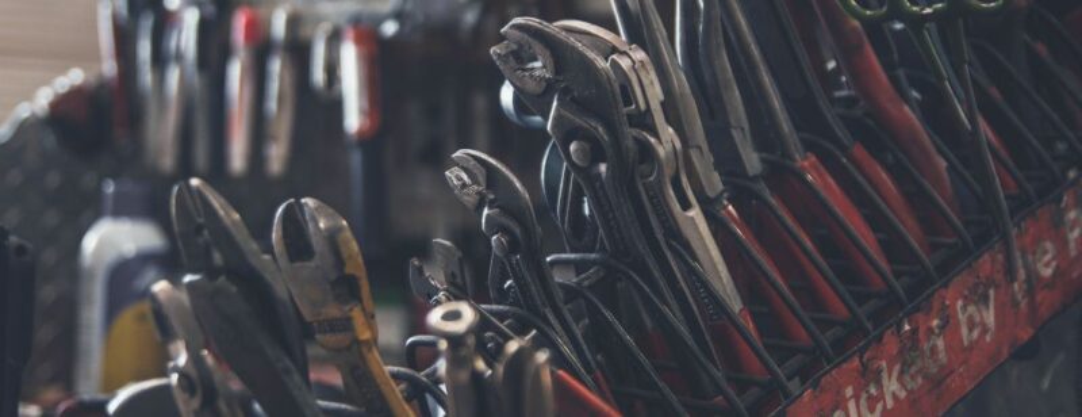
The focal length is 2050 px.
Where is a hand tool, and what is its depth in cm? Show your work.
Location: (590, 146)
Edges: (525, 19), (703, 349)
Apparent size = √((703 - 525)² + (349 - 19)²) = 375 px
Physical size ≈ 18.0 cm
Depth = focal length · physical size / apparent size = 2050 · 18.0 / 375 = 98.4 cm
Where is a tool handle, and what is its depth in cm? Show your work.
Location: (360, 83)
Edges: (359, 26), (361, 141)
Apparent size = √((361 - 359)² + (141 - 26)²) = 115 px
Physical size ≈ 11.8 cm
Depth = focal length · physical size / apparent size = 2050 · 11.8 / 115 = 210.3 cm
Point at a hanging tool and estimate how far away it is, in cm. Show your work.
Location: (674, 190)
Edges: (598, 27), (749, 371)
Apparent size = √((749 - 598)² + (371 - 27)²) = 376 px
Physical size ≈ 18.1 cm
Depth = focal length · physical size / apparent size = 2050 · 18.1 / 376 = 98.7 cm
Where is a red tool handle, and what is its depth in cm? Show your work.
Location: (758, 278)
Edges: (722, 211), (801, 343)
Apparent size = √((801 - 722)² + (343 - 211)²) = 154 px
Physical size ≈ 7.8 cm
Depth = focal length · physical size / apparent size = 2050 · 7.8 / 154 = 103.8 cm
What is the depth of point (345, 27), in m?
2.13
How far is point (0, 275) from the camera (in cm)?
105.1
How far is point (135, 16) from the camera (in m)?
2.33
